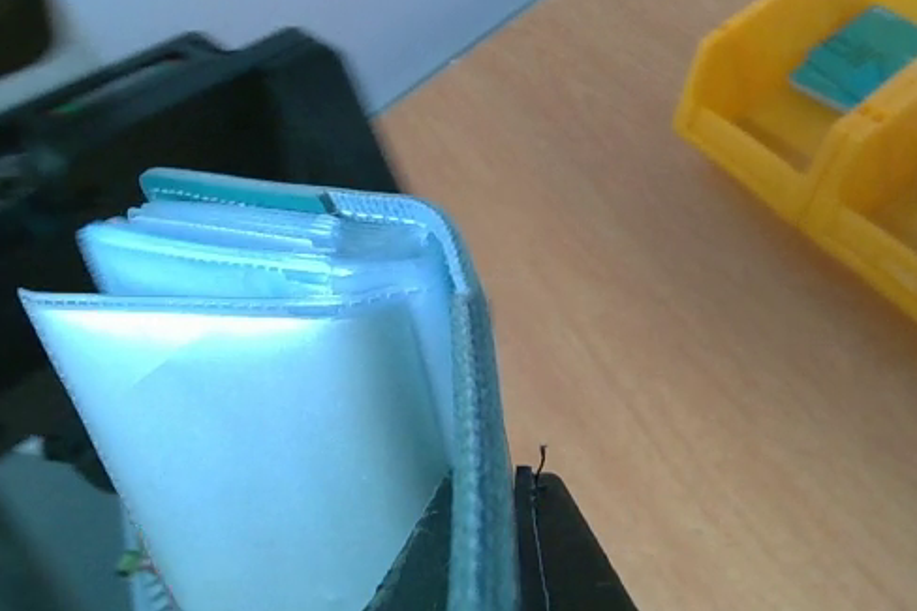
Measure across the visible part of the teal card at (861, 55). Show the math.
Physical size: about 8.0 cm
Endpoints: (811, 95), (907, 20)
Size in pixels = sqrt((907 - 811)^2 + (95 - 20)^2) = 122 px
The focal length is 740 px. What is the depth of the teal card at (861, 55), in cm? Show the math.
Distance from the camera = focal length * physical size / size in pixels = 740 * 8.0 / 122 = 48.5 cm
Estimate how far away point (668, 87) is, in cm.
57.0
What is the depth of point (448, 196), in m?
0.595
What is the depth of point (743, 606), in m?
0.365
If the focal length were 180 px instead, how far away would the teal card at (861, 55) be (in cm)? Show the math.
Distance from the camera = focal length * physical size / size in pixels = 180 * 8.0 / 122 = 11.8 cm
